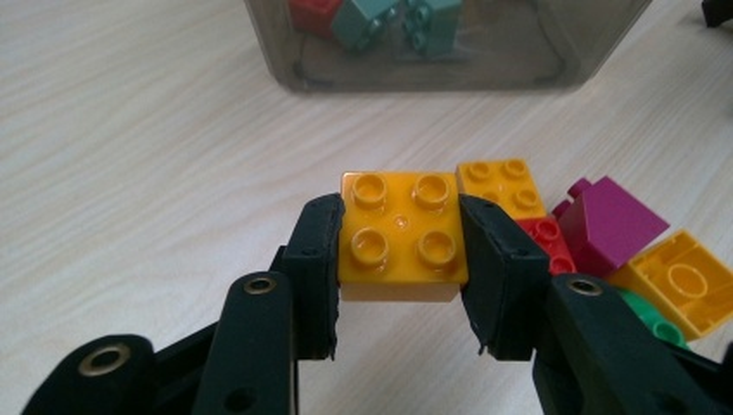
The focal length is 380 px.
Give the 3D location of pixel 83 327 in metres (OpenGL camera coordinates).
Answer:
(-0.115, -0.049, -0.151)

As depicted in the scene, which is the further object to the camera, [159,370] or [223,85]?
[223,85]

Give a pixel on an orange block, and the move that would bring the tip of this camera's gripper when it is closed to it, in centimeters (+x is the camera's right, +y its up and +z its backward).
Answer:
[398, 234], offset (-0.1, 0.1, 1.7)

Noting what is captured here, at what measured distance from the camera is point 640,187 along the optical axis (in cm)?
18.9

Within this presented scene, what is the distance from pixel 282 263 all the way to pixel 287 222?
107mm

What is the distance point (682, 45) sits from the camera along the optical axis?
0.254 m

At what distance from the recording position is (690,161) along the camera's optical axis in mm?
198

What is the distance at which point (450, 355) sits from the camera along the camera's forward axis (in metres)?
0.145

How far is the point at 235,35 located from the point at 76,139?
0.121 meters

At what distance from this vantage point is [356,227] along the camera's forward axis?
9.8cm

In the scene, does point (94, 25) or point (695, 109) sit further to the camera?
point (94, 25)

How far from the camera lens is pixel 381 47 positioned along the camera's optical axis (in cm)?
19.4

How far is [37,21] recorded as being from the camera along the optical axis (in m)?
0.272

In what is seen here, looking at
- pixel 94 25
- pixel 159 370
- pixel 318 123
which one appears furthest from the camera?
pixel 94 25

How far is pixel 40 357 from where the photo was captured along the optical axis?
0.145 metres

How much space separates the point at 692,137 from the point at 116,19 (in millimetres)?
384

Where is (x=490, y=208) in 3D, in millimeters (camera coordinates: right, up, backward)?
(31, 0, -95)

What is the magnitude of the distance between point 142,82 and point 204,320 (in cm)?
16.7
